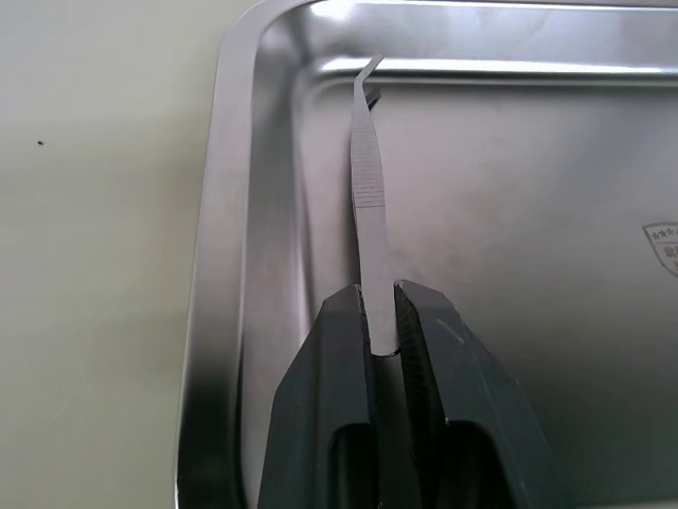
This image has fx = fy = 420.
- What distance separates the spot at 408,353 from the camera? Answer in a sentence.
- In camera coordinates, the spot at 408,353 has a depth of 7.9 centimeters.
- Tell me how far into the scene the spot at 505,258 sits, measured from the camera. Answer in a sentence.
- The spot at 505,258 is at a depth of 12.1 centimeters.
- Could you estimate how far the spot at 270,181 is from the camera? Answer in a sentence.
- From the lens, the spot at 270,181 is about 12.0 centimeters away.
